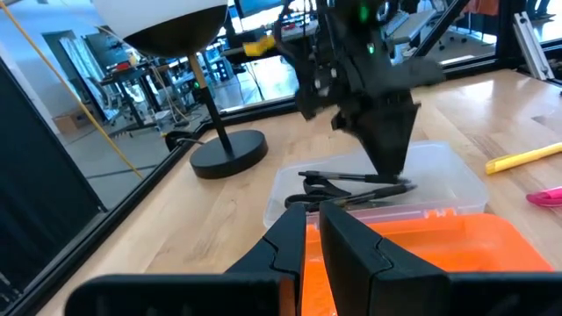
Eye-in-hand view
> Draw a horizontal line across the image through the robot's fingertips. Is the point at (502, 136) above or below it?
Above.
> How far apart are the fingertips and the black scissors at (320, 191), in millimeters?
262
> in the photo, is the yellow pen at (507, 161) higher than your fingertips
Yes.
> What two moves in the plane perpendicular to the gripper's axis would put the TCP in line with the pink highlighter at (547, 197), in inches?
9.6 to the right; 2.8 down
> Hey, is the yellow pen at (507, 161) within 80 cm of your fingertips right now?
Yes.
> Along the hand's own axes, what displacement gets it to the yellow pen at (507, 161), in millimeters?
249 to the right; 57 down; 211 forward
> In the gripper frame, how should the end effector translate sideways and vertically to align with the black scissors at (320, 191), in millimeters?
38 to the right; 108 down
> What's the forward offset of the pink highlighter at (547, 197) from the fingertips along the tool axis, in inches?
5.8
